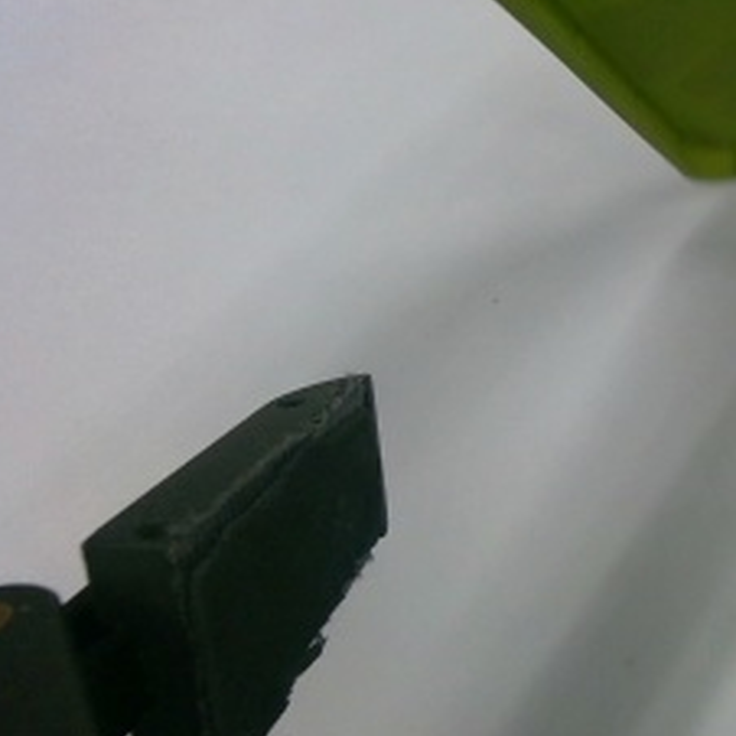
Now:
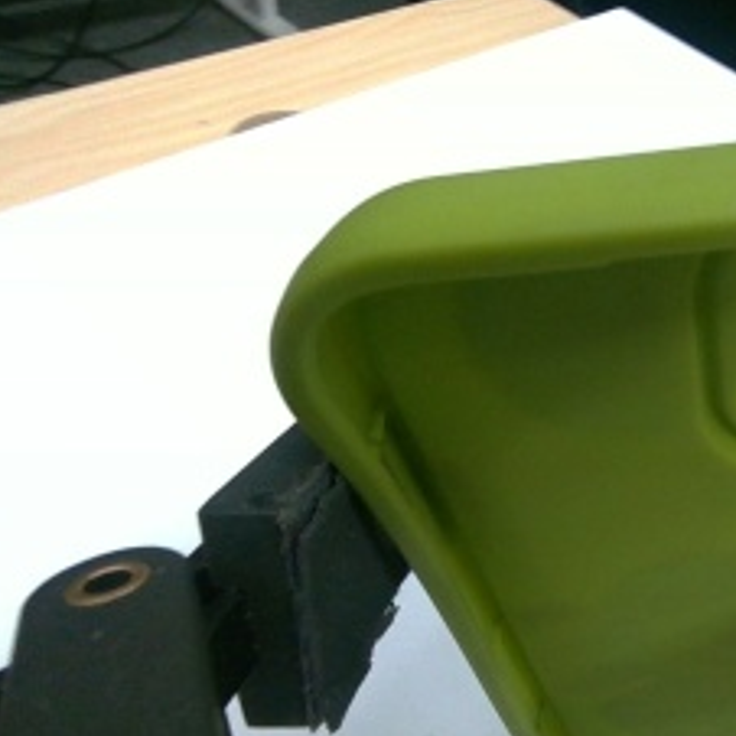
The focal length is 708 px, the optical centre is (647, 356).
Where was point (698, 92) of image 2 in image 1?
out of view
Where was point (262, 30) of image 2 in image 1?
out of view
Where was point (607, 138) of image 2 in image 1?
out of view
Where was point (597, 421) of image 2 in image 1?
out of view
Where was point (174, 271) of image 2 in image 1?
out of view
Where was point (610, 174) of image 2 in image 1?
out of view
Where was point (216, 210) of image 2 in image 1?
out of view
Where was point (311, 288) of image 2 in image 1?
out of view
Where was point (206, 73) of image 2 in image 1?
out of view
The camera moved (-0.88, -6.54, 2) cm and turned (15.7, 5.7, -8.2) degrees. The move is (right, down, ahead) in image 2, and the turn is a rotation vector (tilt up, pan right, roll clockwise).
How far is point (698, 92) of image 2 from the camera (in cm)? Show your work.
Match in image 1: out of view, so can't triangulate
Estimated depth ≈ 43.6 cm
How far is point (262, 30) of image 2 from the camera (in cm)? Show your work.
Match in image 1: out of view, so can't triangulate
Estimated depth ≈ 153.9 cm
